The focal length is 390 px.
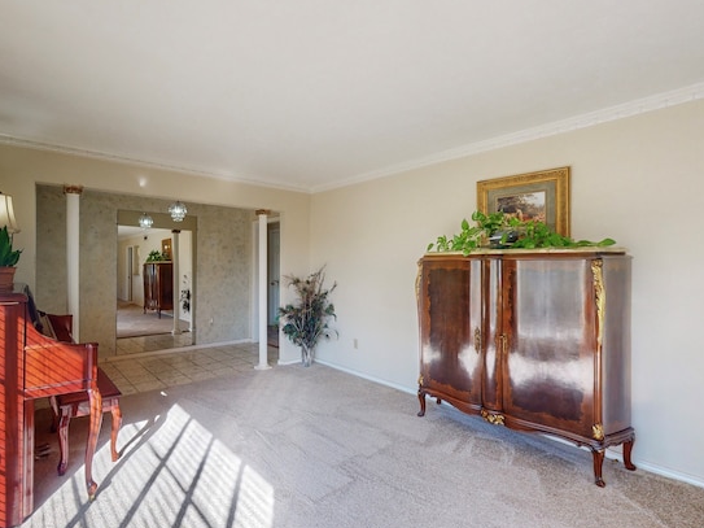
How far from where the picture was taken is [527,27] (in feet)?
6.15

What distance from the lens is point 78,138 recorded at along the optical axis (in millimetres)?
3426

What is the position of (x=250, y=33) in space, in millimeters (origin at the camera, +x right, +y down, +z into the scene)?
(-503, -1149, 1909)

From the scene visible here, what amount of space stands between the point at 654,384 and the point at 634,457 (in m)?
0.54

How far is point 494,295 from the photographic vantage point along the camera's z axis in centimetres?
292

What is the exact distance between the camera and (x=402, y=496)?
2324 mm

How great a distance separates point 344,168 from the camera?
4519 mm

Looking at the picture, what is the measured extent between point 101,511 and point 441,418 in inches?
102

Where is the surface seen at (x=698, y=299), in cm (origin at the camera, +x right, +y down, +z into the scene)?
(221, 22, 249)

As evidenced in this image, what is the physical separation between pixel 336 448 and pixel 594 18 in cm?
304

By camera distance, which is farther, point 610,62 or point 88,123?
point 88,123

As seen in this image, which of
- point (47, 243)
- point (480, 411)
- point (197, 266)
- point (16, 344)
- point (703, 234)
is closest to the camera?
point (16, 344)

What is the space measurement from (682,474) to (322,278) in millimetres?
4039

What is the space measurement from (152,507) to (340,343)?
319 centimetres

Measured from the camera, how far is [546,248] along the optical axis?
8.84 ft

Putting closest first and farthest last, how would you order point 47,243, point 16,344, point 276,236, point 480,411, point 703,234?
point 16,344 → point 703,234 → point 480,411 → point 47,243 → point 276,236

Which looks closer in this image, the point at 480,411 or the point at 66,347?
the point at 66,347

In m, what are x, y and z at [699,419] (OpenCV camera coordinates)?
(2.20, 0.98, 2.48)

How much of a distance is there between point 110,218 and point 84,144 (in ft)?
7.79

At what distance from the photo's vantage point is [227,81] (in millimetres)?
2401

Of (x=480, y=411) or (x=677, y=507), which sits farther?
(x=480, y=411)

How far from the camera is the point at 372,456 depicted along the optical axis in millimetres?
2813

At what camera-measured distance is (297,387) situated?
4390mm
